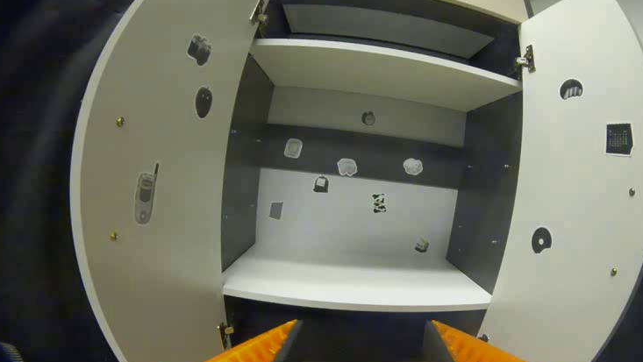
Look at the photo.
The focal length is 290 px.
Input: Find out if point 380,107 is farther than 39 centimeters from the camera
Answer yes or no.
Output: yes
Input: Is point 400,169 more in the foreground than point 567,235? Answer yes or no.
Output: no
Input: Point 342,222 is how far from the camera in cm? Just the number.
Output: 64.6
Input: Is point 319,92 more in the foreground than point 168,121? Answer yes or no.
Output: no
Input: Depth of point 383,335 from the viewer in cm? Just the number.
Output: 51.9
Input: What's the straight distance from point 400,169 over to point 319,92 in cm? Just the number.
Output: 28.3
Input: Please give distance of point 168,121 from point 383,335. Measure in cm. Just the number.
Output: 59.9
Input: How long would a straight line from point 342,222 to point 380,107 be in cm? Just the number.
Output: 32.0
